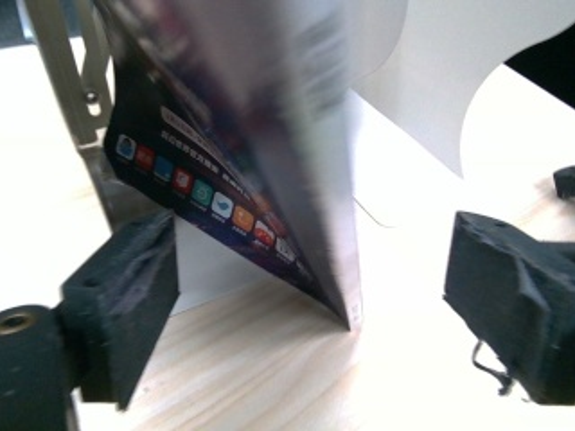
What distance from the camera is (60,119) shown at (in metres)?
0.274

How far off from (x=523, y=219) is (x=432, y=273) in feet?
0.309

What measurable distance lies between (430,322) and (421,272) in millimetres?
32

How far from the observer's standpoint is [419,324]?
8.41 inches

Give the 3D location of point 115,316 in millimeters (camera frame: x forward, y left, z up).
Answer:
(68, 30, -18)

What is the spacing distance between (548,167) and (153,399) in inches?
13.03

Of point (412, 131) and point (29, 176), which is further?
point (412, 131)

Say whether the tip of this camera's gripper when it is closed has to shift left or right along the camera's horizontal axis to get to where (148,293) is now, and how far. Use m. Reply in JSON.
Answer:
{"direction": "left", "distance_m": 0.036}

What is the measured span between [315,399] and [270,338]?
0.036 m

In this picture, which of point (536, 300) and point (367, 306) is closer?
point (536, 300)

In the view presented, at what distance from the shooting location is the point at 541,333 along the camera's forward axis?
0.071 metres

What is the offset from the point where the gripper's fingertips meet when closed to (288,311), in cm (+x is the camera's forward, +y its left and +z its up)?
(9.3, 0.7, -4.3)

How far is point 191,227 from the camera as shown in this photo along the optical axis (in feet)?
0.752

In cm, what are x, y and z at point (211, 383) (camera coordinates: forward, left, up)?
(17.9, 3.5, -7.8)

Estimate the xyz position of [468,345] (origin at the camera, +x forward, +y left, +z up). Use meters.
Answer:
(0.210, -0.097, -0.070)

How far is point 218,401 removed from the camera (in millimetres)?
175

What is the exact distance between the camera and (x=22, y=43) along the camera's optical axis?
1.382 metres

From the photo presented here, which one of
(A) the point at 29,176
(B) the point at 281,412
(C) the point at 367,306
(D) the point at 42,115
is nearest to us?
(B) the point at 281,412

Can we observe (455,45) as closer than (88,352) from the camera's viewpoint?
No

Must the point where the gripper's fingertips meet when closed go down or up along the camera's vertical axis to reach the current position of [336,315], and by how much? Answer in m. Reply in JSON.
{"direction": "down", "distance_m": 0.045}

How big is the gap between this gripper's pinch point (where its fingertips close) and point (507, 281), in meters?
0.051

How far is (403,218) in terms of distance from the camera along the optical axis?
25.9cm

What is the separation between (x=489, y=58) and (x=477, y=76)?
0.044 feet

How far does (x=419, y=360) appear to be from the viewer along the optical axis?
0.200 metres

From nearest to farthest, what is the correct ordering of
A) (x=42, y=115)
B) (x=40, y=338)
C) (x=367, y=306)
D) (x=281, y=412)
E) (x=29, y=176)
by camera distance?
(x=40, y=338), (x=281, y=412), (x=367, y=306), (x=29, y=176), (x=42, y=115)

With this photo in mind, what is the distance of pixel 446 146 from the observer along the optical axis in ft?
0.949
